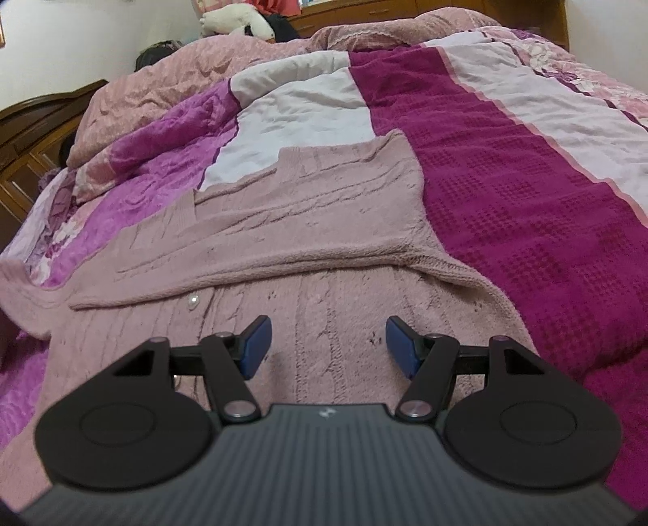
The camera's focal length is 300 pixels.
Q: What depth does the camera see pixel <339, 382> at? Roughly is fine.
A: 6 inches
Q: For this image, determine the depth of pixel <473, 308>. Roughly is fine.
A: 6 inches
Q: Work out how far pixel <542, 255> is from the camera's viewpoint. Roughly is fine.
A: 7 inches
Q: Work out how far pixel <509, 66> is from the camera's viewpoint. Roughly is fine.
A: 17 inches
